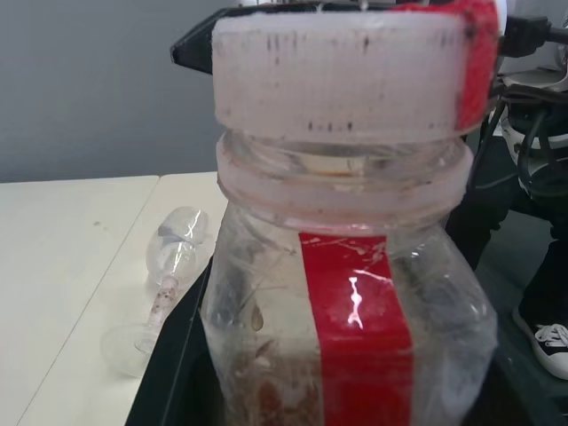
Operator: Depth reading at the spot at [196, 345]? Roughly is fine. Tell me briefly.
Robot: 0.06 m.
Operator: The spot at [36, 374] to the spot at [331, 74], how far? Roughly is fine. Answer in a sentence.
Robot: They're about 0.35 m apart.
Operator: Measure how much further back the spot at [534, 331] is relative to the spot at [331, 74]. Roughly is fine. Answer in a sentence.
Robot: It's 1.07 m farther away.
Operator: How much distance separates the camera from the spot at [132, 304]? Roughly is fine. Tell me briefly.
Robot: 0.35 m from the camera.
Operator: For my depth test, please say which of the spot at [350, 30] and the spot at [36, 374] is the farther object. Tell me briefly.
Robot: The spot at [36, 374], I'd say.
